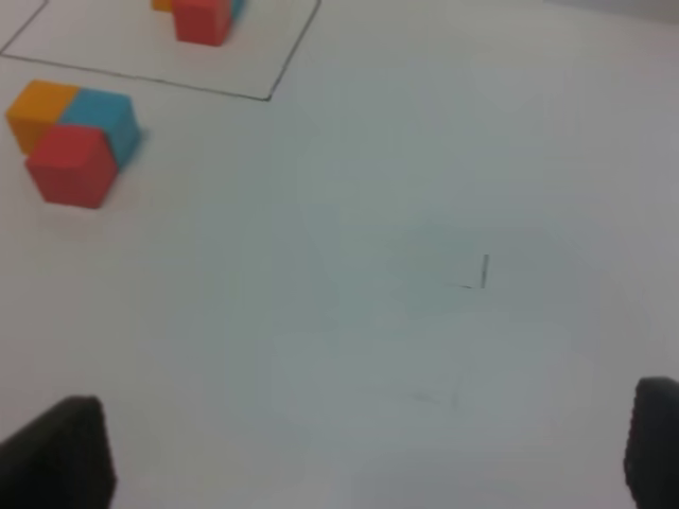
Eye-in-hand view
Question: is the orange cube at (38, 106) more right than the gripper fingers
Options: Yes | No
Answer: No

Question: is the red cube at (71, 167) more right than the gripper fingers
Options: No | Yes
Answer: No

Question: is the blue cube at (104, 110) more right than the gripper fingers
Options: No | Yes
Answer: No

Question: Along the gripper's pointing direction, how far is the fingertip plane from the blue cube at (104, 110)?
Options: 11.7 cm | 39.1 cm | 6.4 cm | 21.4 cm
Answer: 39.1 cm

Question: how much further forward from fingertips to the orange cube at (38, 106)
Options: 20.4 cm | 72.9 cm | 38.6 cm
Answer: 38.6 cm

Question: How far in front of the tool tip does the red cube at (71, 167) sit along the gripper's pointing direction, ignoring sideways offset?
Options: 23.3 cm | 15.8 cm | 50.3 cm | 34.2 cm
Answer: 34.2 cm

